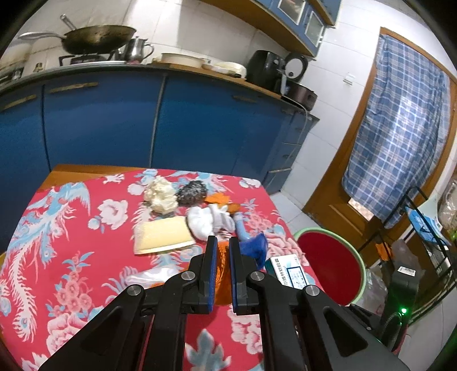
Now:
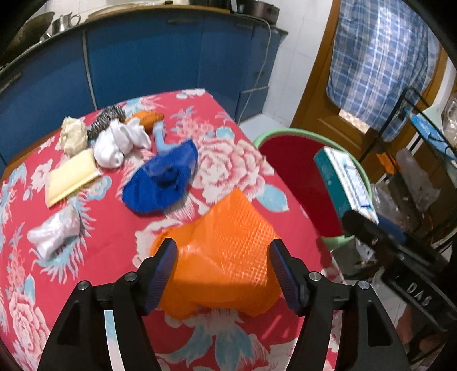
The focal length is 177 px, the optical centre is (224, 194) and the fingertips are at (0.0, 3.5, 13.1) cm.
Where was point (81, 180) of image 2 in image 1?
[177, 243]
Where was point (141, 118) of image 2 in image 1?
[227, 205]
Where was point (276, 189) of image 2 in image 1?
[310, 278]
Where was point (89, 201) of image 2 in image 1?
[183, 262]
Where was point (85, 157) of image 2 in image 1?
[180, 223]
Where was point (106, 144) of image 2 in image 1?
[205, 222]
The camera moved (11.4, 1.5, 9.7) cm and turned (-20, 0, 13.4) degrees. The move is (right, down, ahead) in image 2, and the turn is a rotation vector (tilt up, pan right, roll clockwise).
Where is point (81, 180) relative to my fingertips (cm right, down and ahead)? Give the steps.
In image 1: (177, 243)
Lens distortion: too large to triangulate
Depth: about 16.3 cm
Right of the camera: about -17.6 cm
Down from the camera: about -1.7 cm
From the fingertips = (right, down, depth) - fingertips = (-17.6, -1.7, 16.3) - (0.0, 3.5, 13.1) = (-17.6, -5.2, 3.2) cm
Would the fingertips close on that exact spot? no
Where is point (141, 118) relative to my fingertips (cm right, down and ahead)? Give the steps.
In image 1: (227, 205)
Lens distortion: too large to triangulate
Depth: about 21.4 cm
Right of the camera: about -11.9 cm
Down from the camera: about -10.9 cm
From the fingertips = (right, down, depth) - fingertips = (-11.9, -10.9, 21.4) - (0.0, 3.5, 13.1) = (-11.9, -14.4, 8.3) cm
Would the fingertips close on that exact spot? no
